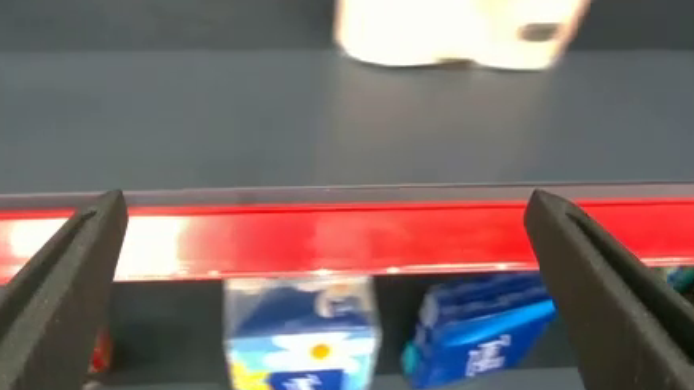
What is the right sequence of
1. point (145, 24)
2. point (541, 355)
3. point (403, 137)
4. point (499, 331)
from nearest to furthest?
point (403, 137) → point (145, 24) → point (499, 331) → point (541, 355)

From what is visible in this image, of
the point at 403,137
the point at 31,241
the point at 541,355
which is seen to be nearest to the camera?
the point at 31,241

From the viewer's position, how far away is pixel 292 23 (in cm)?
39.6

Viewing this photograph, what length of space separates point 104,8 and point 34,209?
20.6 cm

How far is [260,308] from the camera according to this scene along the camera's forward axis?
46.9 cm

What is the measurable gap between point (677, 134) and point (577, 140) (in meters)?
0.065

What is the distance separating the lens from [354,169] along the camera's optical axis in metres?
0.291

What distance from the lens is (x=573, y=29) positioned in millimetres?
424

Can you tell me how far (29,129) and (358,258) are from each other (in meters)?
0.204

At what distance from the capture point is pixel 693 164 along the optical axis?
32.4cm

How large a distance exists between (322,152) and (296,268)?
0.068m

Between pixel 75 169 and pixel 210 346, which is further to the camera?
pixel 210 346

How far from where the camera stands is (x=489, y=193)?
294 millimetres

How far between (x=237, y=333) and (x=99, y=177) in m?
0.233

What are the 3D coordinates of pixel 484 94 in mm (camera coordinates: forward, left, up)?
(353, -86, 64)

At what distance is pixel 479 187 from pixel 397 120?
6.7 cm

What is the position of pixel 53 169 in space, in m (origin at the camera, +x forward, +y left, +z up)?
(0.266, 0.159, 0.014)

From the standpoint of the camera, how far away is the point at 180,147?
11.38 inches

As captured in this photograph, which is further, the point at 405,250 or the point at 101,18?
the point at 101,18

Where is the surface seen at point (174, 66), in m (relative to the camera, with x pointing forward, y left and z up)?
(0.345, 0.117, 0.087)

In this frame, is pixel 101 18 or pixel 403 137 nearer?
pixel 403 137

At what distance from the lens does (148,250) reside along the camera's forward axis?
0.260 meters

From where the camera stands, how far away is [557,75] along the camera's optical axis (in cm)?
37.8
